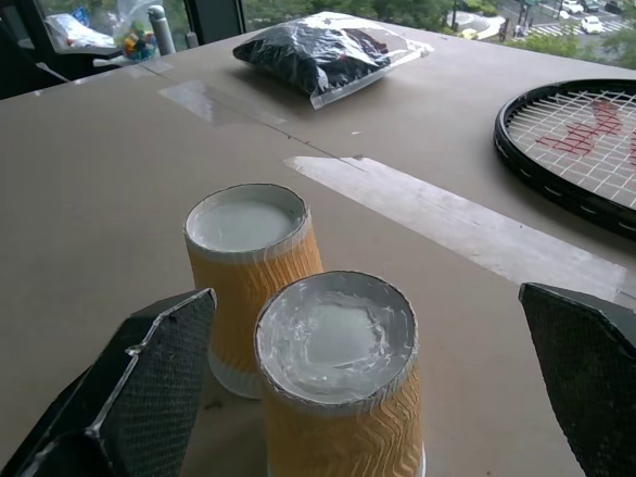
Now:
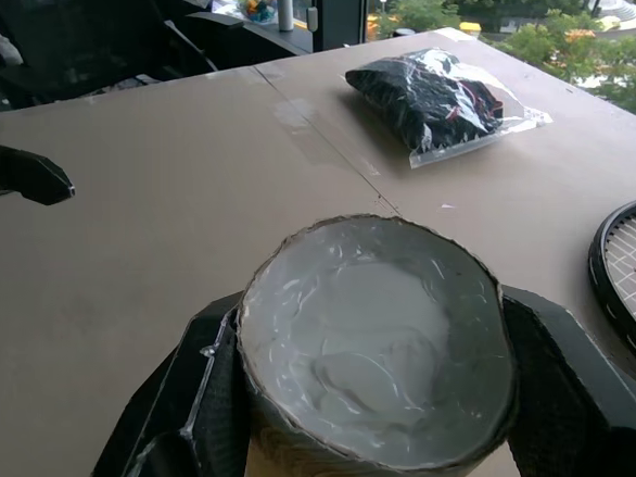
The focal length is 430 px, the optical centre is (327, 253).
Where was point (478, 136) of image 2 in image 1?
[370, 71]
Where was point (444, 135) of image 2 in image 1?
[338, 74]
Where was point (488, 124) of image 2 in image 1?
[377, 59]
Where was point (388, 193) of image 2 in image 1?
[297, 134]
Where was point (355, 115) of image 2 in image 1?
[250, 84]
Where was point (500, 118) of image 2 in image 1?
[387, 54]
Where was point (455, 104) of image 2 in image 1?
[342, 47]
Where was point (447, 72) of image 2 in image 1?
[329, 25]
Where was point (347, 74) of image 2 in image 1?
[235, 50]
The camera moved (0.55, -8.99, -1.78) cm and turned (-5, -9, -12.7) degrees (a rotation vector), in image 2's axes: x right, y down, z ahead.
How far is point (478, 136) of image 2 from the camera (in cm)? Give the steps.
In image 1: (370, 71)
Lens distortion: small
With the camera's turn undone = (370, 71) rotated by (5, 9, 12.7) degrees = (490, 40)
Shift in y = 40 - 136 = -96 px
Pixels from centre = 40 - 253 = -213 px
Depth = (focal length * move down - pixels from centre * move ahead) / shift = (430 * (-8.99) - (-213) * (-1.78)) / (-96) = (-3865.7 - 379.14) / (-96) = -4244.84 / (-96) = 44.2 cm
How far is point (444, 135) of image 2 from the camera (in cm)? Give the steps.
In image 1: (338, 74)
Lens distortion: small
With the camera's turn undone = (338, 74) rotated by (5, 9, 12.7) degrees = (454, 38)
Shift in y = 38 - 135 = -97 px
Pixels from centre = 38 - 253 = -215 px
Depth = (focal length * move down - pixels from centre * move ahead) / shift = (430 * (-8.99) - (-215) * (-1.78)) / (-97) = (-3865.7 - 382.7) / (-97) = -4248.4 / (-97) = 43.8 cm
